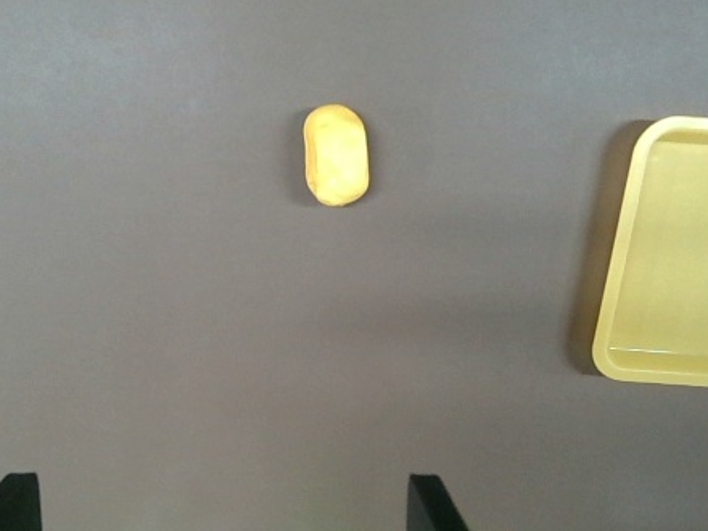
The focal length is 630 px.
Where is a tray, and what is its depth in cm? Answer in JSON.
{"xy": [686, 314], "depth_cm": 63.3}
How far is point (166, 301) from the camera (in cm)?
66.1
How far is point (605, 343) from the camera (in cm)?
62.7
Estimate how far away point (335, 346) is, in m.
0.66
